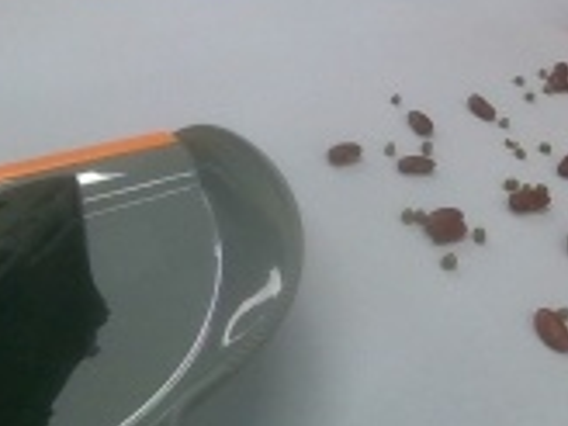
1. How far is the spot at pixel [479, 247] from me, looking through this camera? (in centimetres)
25.5 centimeters
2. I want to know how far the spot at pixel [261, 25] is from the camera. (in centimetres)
39.9 centimeters
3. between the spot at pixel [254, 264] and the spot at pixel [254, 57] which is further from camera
the spot at pixel [254, 57]
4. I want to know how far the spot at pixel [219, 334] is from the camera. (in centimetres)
21.4 centimeters
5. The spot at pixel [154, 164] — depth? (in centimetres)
27.1 centimeters
